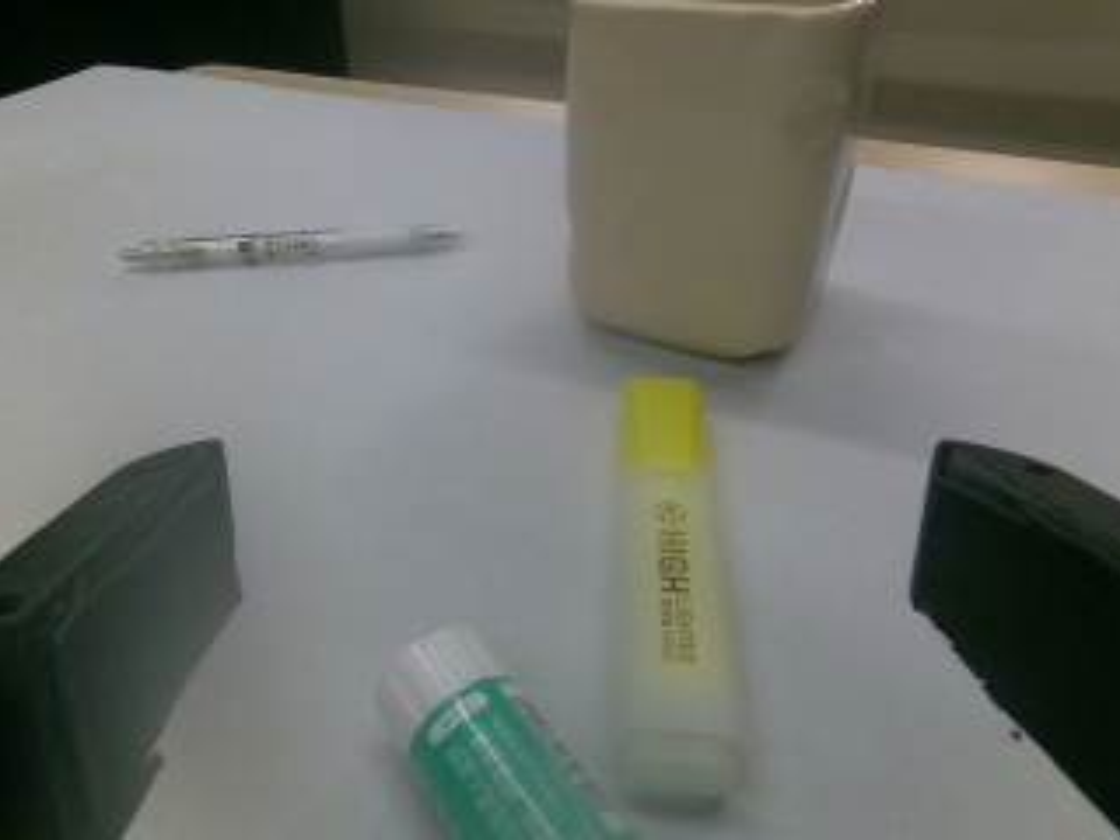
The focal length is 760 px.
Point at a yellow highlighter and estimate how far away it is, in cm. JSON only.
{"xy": [673, 586], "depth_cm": 16.5}
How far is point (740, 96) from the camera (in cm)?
19.7
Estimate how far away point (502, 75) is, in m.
1.589
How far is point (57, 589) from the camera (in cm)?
6.1
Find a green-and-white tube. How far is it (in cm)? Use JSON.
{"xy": [502, 743], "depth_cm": 12.9}
